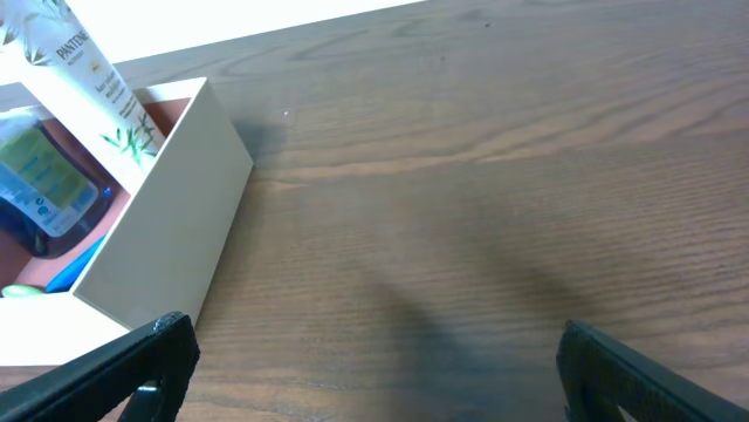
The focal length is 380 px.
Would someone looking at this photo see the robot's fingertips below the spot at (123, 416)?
No.
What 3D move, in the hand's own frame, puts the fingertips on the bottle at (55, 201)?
Go 26.2 centimeters to the left, 5.1 centimeters down and 21.1 centimeters forward.
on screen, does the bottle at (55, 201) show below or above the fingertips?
In the shot, the bottle at (55, 201) is above the fingertips.
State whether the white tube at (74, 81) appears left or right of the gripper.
It's left for the white tube at (74, 81).
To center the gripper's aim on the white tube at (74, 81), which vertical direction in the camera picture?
Up, as the camera sees it.
